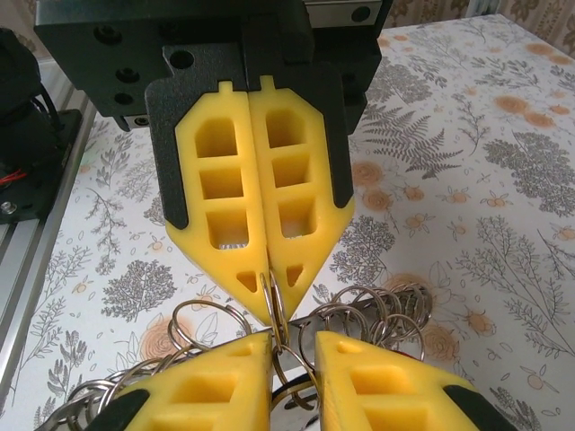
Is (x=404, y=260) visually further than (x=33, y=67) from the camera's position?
No

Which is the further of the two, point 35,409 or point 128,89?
point 35,409

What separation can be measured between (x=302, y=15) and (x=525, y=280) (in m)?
0.29

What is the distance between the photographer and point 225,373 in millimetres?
70

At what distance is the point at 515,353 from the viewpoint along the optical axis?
0.817 feet

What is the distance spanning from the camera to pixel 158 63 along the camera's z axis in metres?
0.10

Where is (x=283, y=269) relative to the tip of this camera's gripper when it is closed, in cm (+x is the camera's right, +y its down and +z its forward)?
(-0.3, -2.1, 0.2)

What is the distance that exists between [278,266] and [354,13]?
0.281ft

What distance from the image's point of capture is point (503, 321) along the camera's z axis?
0.27 meters

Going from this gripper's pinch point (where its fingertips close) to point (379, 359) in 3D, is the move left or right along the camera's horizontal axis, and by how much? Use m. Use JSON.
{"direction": "right", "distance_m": 0.018}

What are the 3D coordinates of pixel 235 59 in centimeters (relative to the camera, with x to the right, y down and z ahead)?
(-1.5, -4.3, 9.6)

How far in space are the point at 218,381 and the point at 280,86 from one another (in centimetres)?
7.4

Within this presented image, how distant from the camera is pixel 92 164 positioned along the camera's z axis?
1.370 feet

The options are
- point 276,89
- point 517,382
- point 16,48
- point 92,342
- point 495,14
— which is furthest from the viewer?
point 495,14

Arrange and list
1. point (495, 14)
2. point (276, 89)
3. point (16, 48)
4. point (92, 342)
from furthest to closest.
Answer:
point (495, 14), point (16, 48), point (92, 342), point (276, 89)

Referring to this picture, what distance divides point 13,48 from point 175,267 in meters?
0.27

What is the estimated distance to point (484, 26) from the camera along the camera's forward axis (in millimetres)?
612

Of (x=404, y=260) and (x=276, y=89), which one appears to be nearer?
(x=276, y=89)

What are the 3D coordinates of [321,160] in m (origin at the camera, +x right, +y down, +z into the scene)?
(0.009, -0.015, 0.097)

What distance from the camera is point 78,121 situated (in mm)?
476

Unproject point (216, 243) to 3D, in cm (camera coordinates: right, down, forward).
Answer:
(-2.1, 0.8, 10.3)

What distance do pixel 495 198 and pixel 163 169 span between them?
34.9cm

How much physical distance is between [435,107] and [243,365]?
18.32 inches

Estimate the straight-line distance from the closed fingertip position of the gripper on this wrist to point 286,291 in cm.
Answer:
1.5

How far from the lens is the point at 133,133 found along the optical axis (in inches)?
17.92

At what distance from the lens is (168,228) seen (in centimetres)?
9.0

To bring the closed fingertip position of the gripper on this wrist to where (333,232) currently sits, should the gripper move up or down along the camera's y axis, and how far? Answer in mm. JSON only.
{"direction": "up", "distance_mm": 31}
